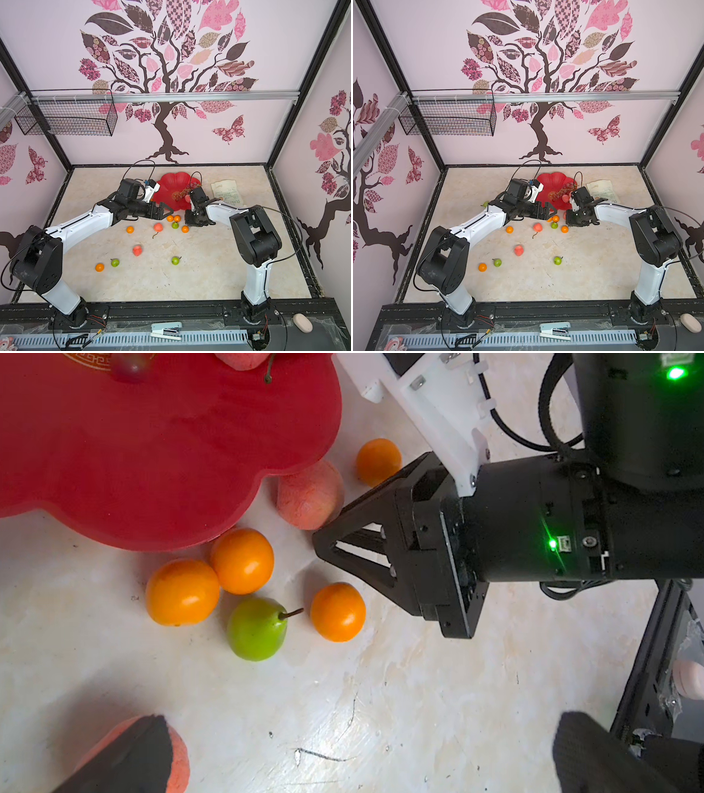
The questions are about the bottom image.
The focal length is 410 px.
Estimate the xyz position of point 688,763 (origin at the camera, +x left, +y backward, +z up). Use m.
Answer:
(-0.318, -0.408, -0.164)

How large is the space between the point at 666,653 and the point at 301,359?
1.904 feet

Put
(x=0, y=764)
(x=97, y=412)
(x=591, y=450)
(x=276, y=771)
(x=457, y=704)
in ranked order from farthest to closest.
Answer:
(x=457, y=704) → (x=276, y=771) → (x=97, y=412) → (x=0, y=764) → (x=591, y=450)

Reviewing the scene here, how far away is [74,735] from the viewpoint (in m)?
0.190

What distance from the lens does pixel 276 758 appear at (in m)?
0.241

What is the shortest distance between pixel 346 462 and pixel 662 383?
0.668ft

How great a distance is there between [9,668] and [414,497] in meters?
0.184

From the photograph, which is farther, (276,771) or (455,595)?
(276,771)

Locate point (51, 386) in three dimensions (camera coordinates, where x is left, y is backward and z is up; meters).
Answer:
(0.146, -0.189, 0.085)

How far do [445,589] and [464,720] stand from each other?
7.15 inches

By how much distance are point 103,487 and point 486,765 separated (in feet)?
1.034

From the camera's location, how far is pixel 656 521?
153mm

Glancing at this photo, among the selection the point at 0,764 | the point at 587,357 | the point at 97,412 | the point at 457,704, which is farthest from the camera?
the point at 457,704

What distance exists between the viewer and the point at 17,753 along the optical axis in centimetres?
18.0

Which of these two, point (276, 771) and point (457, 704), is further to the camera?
point (457, 704)

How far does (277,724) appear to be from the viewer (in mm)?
243

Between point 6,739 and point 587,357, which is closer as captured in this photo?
point 587,357

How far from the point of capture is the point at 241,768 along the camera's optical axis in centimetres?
23.0

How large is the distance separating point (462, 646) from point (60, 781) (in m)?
0.258

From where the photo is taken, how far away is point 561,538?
170mm

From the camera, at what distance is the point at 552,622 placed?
0.414 m

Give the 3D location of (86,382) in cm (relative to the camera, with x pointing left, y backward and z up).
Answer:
(13.4, -19.7, 9.0)

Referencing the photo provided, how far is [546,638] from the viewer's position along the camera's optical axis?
40.4 cm
